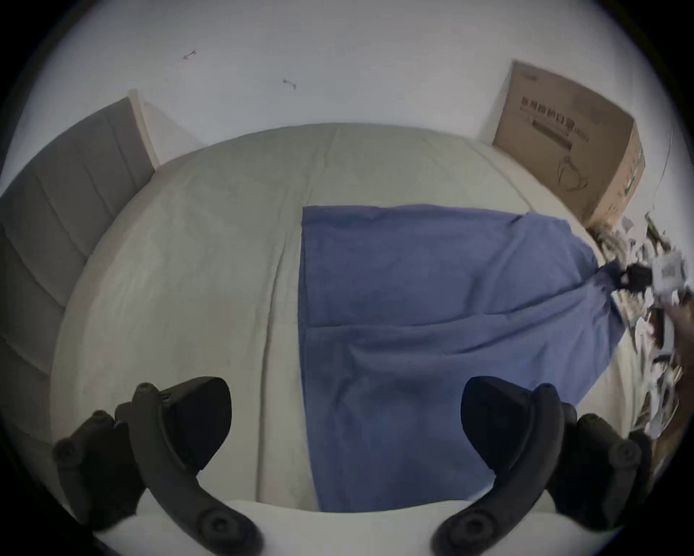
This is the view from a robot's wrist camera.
range to the spot at column 181, row 182 (cm): 36.5
the spot at column 238, row 144 depth estimate (cm): 48.9
the spot at column 328, row 217 to the spot at column 455, row 238 straight line (cm): 17.2
measured distance the spot at column 238, row 144 to the spot at column 181, row 182 (cm): 22.7
the spot at column 194, row 147 vs the spot at column 236, row 159 depth delta (cm): 12.7
depth at the spot at column 455, row 238 (cm): 24.7
camera range to the spot at column 328, row 217 (cm): 25.9
depth of the spot at column 260, row 391 (cm): 13.8
